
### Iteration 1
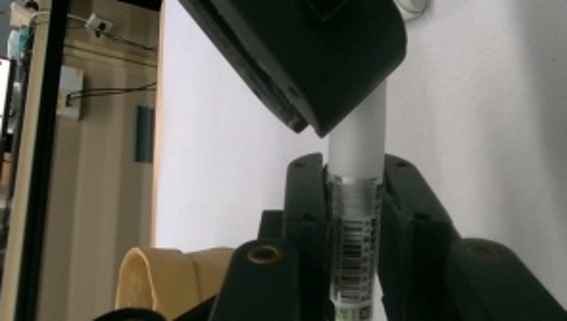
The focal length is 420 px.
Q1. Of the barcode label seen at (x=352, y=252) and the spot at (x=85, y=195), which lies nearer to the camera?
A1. barcode label seen at (x=352, y=252)

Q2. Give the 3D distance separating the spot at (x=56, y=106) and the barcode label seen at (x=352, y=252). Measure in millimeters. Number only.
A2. 1407


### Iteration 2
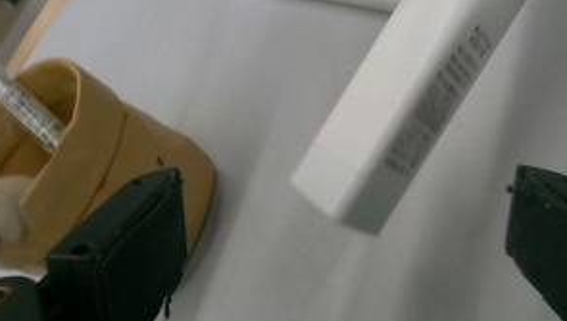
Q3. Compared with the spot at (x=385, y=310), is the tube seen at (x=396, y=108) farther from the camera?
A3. No.

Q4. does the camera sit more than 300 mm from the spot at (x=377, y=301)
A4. No.

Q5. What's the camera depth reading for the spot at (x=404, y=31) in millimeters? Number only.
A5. 90

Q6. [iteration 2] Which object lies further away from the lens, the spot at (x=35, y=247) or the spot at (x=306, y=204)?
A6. spot at (x=306, y=204)

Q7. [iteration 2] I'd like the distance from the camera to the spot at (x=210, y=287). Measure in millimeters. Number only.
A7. 180

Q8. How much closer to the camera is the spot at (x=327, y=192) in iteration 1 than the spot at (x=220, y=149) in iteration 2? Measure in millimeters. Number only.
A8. 128

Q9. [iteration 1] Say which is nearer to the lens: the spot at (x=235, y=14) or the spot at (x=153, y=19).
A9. spot at (x=235, y=14)

